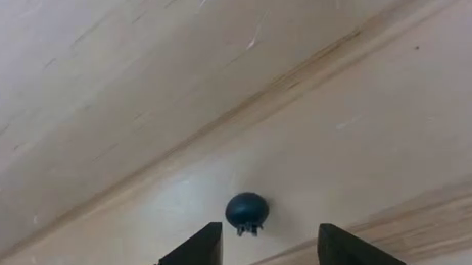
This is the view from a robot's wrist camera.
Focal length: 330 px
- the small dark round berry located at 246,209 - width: 16 millimeters
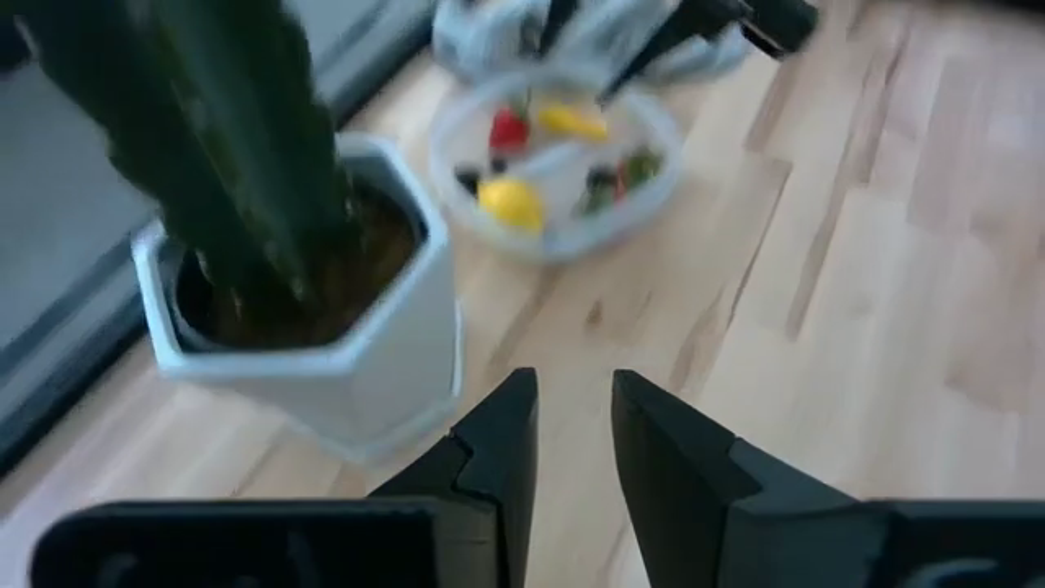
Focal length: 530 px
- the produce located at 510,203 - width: 52 millimeters
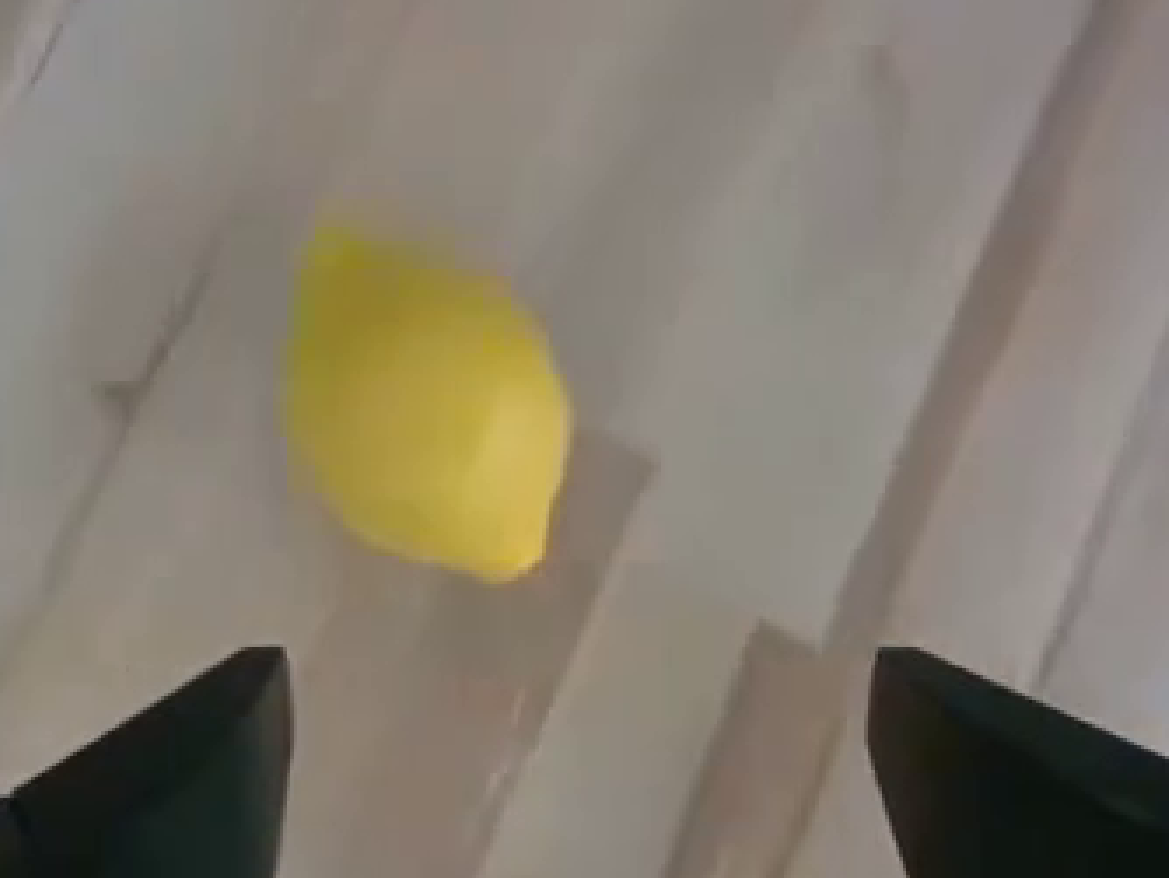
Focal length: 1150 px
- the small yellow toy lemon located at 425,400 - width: 46 millimeters
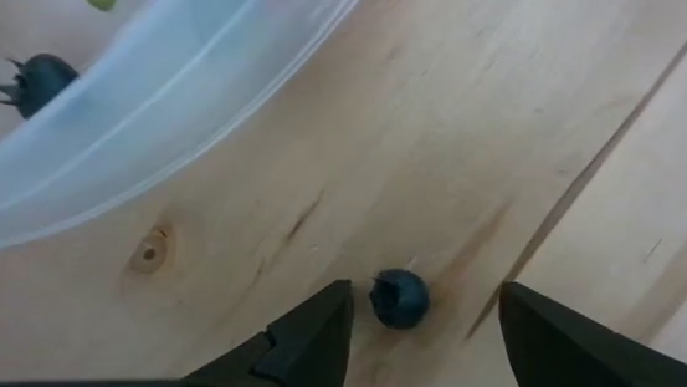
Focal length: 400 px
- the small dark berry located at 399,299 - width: 16 millimeters
